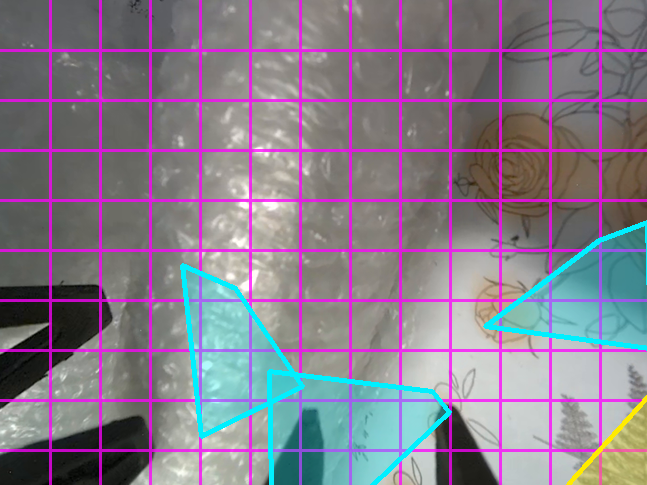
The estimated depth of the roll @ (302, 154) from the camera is 8.7 centimetres.
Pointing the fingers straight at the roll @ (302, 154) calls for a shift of 1.4 centimetres left and 5.2 centimetres up.
